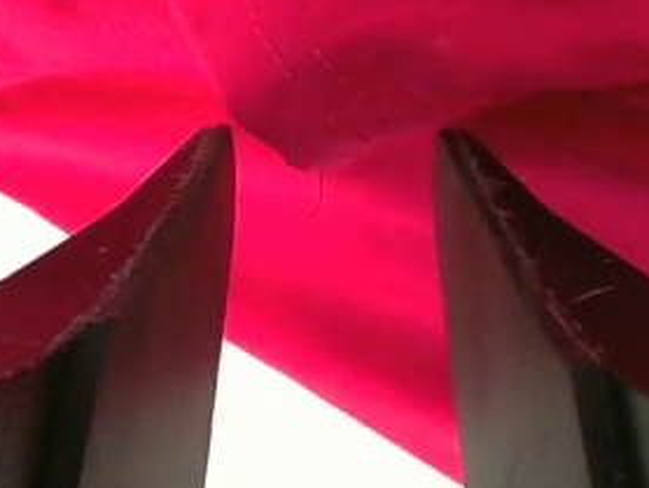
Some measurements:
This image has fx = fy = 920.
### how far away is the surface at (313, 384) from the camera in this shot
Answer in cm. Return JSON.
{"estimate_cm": 19.8}

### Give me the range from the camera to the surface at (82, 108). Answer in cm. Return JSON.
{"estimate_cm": 20.4}

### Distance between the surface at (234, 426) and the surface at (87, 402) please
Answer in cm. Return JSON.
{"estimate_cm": 15.4}

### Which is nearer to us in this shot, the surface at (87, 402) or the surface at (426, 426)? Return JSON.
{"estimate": "surface at (87, 402)"}

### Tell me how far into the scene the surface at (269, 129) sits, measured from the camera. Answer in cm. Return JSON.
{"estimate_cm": 17.2}

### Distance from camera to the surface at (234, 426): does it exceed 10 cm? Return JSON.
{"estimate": true}

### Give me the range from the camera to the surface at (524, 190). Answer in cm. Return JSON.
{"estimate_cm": 12.4}

